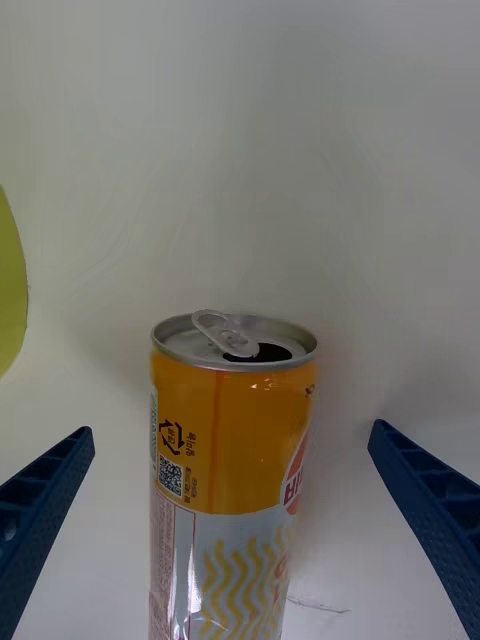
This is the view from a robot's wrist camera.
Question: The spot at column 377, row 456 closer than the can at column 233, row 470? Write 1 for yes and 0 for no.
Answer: 0

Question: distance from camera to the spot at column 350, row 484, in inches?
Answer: 5.8 inches

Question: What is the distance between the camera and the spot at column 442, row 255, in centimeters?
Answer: 11.8 centimeters

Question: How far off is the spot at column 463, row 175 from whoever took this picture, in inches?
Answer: 4.4 inches

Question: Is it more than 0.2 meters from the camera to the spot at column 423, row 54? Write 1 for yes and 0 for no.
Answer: 0

